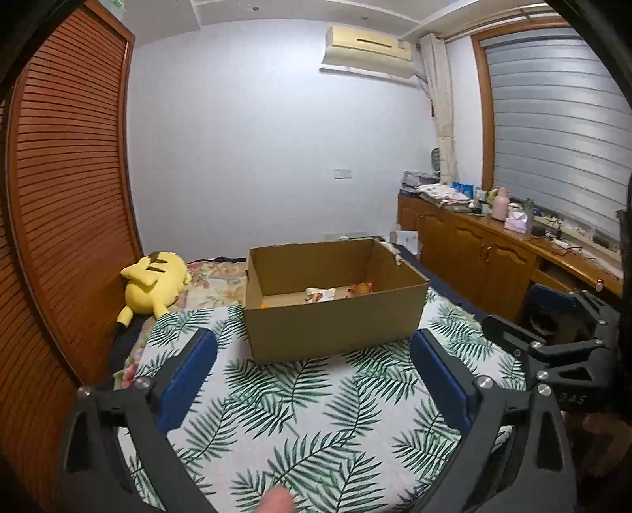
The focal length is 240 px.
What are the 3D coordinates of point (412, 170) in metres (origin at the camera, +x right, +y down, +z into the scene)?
(1.016, -0.947, 2.241)

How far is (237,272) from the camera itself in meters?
1.322

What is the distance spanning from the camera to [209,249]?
82.40 inches

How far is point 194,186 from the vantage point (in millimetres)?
1830

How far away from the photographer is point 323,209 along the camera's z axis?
7.265ft

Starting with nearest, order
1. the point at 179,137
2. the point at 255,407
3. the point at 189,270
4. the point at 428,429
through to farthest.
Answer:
the point at 428,429, the point at 255,407, the point at 189,270, the point at 179,137

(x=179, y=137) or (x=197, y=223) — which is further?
(x=197, y=223)

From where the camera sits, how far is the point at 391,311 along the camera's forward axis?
385 mm

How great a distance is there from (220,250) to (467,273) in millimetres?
2075

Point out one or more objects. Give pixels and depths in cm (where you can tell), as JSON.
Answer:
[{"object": "yellow plush toy", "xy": [156, 282], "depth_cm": 87.1}, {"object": "cardboard box", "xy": [336, 312], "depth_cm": 35.7}, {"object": "snacks", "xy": [361, 289]}]

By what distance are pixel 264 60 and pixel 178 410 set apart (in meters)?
2.317

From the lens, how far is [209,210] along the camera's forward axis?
1948mm

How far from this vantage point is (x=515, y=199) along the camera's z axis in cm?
133.4

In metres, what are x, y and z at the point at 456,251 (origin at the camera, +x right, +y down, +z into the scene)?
(1.073, -0.077, 1.599)

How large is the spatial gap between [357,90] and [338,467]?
2451 mm

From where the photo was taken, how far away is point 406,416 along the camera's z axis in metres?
0.276

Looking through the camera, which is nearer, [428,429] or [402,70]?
[428,429]

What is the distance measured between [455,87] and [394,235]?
1626 mm
